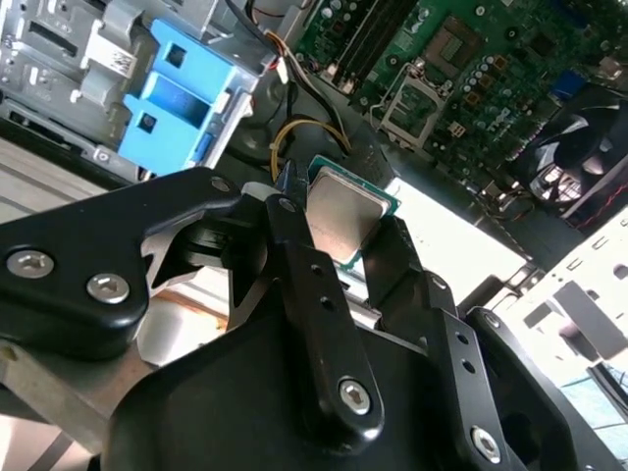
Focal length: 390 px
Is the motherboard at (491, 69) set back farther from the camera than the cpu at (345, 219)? yep
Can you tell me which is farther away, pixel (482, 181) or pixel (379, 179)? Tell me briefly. Comparing pixel (482, 181) with pixel (379, 179), the object at greater depth is pixel (482, 181).
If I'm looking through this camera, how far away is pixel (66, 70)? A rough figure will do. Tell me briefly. The range from the camera to pixel (66, 70) is 0.22 meters.
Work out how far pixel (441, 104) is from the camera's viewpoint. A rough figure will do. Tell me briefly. Pixel (441, 104) appears at a camera distance of 0.36 meters.
